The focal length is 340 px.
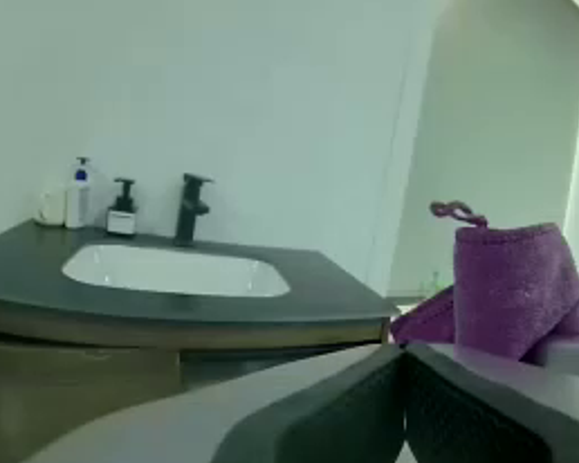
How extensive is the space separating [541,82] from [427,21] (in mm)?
1074

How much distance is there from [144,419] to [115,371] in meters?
0.559

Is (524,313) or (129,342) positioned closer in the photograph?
(524,313)

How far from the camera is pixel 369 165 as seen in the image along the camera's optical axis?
1110 millimetres

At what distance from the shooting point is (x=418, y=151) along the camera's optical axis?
1.307m

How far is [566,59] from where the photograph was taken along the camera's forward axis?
154.3 cm

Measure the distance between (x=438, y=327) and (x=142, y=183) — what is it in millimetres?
922

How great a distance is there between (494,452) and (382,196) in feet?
3.729

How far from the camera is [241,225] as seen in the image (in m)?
1.031

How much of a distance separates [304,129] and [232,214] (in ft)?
1.094

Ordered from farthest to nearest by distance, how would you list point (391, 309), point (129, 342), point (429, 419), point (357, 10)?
point (357, 10)
point (391, 309)
point (129, 342)
point (429, 419)

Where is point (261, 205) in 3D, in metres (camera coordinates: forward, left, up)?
(1.036, 0.085, 0.076)

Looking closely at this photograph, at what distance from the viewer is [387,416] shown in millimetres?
100

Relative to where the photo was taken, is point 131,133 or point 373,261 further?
point 373,261

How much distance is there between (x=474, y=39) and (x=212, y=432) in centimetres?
176.5

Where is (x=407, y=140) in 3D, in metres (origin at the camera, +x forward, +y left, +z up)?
(1.135, -0.416, 0.325)

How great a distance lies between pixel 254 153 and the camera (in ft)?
3.262

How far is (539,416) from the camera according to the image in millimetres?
57

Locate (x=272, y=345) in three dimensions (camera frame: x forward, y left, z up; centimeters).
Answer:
(61.5, 3.4, -20.0)

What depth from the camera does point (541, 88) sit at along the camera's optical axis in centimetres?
150.6

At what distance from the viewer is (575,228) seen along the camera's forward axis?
1.860 metres

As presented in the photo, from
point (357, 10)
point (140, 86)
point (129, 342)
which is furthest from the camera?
point (357, 10)

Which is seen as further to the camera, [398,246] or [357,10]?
[398,246]
